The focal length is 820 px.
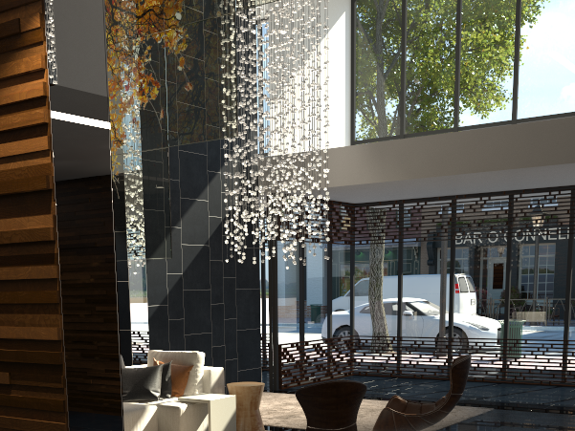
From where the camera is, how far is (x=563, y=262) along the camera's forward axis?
12144mm

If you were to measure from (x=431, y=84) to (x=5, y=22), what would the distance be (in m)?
10.7

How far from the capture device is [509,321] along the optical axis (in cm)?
1248

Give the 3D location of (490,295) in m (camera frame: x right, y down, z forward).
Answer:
(3.04, 1.20, 12.67)

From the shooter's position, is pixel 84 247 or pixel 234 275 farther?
pixel 234 275

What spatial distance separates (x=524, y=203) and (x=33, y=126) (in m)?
10.3

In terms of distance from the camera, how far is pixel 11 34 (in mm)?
3304

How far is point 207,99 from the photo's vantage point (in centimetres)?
438

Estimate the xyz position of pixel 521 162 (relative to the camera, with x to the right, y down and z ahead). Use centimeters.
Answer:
(271, -56, 1023)

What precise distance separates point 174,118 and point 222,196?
22.0 feet

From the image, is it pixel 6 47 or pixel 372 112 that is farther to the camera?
pixel 372 112

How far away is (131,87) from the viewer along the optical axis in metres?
4.67

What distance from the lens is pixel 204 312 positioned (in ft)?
35.1

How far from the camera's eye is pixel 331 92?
13694 millimetres

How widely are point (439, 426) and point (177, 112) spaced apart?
5.34 metres

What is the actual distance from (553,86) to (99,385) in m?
10.5

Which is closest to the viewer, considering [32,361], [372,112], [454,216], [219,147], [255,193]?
[32,361]

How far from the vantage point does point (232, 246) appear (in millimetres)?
11321

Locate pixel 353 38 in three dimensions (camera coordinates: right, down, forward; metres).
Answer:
(1.02, -2.66, 14.25)

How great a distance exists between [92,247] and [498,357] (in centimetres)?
1012

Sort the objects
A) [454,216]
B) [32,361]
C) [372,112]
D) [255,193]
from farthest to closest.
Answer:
[372,112] > [454,216] > [255,193] > [32,361]

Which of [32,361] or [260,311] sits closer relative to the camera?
[32,361]

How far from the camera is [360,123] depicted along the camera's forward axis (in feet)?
46.3
